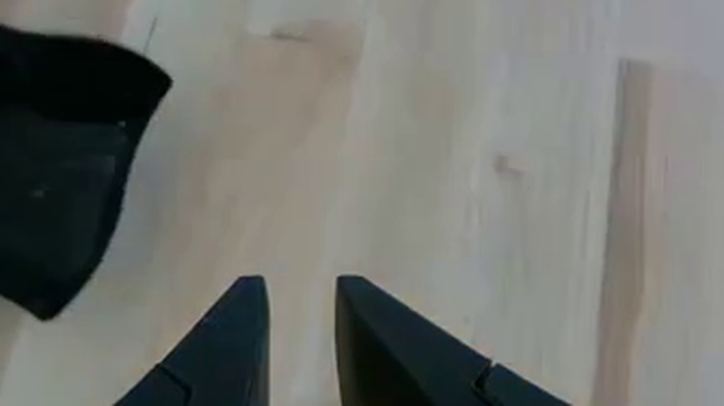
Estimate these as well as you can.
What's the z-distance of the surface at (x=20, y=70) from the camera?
About 22.5 cm.

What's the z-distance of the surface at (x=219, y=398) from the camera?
About 6.6 cm.

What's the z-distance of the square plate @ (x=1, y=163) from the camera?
About 22.4 cm.

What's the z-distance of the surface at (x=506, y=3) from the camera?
About 26.3 cm.

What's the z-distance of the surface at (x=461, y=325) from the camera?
About 22.4 cm.

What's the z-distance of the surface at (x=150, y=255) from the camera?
About 22.5 cm.

